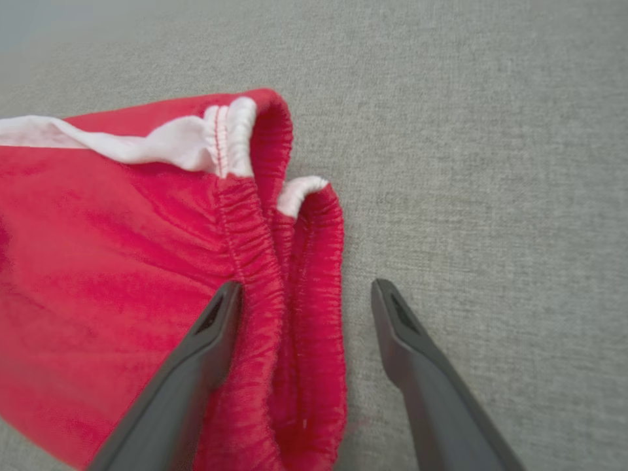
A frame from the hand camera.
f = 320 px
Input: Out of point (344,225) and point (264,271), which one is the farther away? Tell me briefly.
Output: Farther: point (344,225)
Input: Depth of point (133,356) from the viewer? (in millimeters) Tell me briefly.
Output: About 115 mm.
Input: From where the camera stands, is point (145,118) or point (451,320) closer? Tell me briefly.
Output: Point (451,320), I think.
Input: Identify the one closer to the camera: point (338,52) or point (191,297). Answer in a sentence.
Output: Point (191,297) sits closer.
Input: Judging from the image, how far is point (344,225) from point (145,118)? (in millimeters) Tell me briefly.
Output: Somewhere around 96 mm.
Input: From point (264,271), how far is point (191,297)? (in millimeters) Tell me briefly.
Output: Close to 37 mm.
